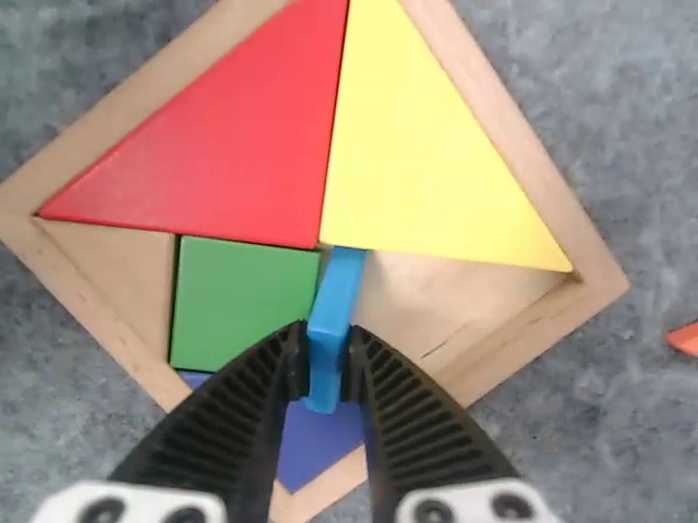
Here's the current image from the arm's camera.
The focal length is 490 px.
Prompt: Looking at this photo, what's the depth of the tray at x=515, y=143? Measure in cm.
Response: 12.5 centimeters

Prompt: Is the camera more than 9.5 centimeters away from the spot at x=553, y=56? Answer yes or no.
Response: Yes

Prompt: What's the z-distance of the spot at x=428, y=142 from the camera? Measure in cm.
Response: 12.3 centimeters

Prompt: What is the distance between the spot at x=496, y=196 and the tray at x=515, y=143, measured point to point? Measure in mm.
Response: 14 millimeters

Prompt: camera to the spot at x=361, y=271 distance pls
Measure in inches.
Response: 5.1 inches

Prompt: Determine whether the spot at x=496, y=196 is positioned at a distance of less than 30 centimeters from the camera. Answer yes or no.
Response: Yes

